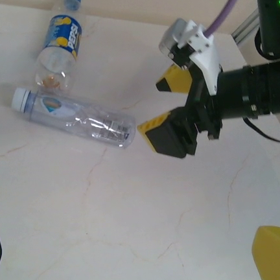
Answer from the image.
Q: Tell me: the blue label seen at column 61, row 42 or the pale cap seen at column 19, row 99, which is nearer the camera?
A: pale cap
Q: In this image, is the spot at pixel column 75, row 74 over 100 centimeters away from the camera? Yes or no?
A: no
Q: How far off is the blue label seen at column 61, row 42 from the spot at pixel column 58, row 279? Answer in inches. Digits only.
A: 13.2
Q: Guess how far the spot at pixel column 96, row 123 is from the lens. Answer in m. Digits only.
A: 0.374
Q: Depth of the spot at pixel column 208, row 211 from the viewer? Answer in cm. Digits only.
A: 45.4
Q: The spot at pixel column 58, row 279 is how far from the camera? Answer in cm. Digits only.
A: 30.1
